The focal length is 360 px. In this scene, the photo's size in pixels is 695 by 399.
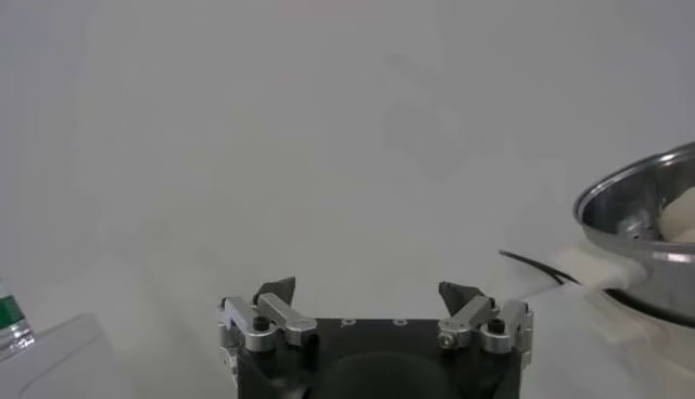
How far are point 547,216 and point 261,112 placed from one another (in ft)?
1.811

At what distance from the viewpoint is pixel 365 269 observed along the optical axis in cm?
67.9

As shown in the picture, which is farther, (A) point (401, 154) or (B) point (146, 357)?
(B) point (146, 357)

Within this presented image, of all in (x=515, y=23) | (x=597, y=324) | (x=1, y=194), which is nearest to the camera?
(x=597, y=324)

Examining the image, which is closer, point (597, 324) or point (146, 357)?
point (597, 324)

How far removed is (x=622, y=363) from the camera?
0.461 m

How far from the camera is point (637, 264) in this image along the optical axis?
1.017 ft

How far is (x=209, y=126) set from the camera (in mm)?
636

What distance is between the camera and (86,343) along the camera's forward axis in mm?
572

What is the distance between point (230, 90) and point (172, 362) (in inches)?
21.65

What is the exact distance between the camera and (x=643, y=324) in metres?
0.325

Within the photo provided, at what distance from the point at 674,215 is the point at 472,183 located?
0.988 ft

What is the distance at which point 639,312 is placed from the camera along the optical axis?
0.327m

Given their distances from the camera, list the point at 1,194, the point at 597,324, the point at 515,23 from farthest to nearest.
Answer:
the point at 1,194
the point at 515,23
the point at 597,324

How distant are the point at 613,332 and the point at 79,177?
0.830m

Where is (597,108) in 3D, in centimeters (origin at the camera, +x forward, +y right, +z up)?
(61.2, 43.0, 15.9)

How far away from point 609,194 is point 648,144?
0.277 metres

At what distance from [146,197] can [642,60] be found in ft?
2.953

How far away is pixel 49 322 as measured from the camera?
2.268 feet

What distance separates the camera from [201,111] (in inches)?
24.88

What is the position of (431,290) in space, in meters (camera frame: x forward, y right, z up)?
(0.684, 0.158, -0.171)

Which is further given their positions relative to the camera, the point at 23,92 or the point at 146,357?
the point at 146,357

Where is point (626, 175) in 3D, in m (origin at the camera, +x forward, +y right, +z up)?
(0.451, 0.353, 0.033)
